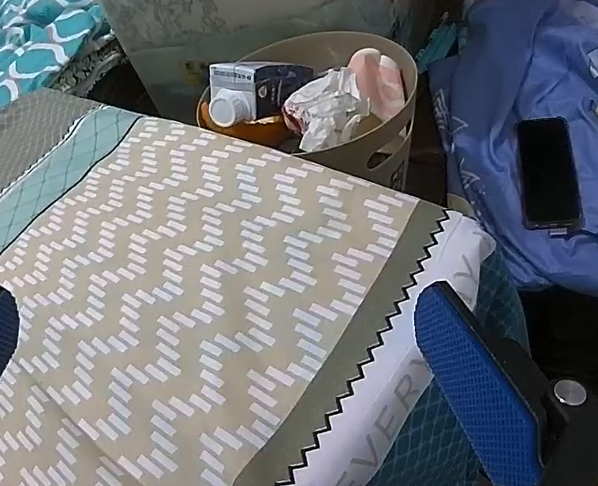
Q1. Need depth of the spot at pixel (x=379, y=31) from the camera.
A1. ~22.5 inches

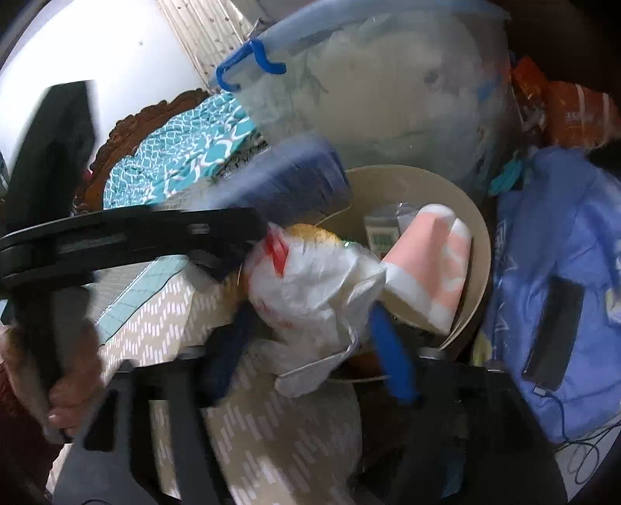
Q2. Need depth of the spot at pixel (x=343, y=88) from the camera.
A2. ~7.9 inches

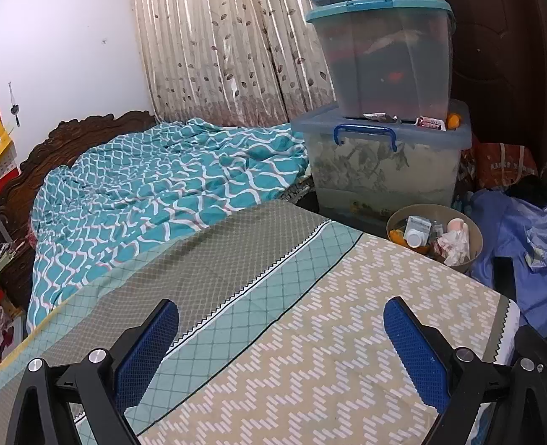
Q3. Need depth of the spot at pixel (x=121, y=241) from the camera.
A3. ~26.2 inches

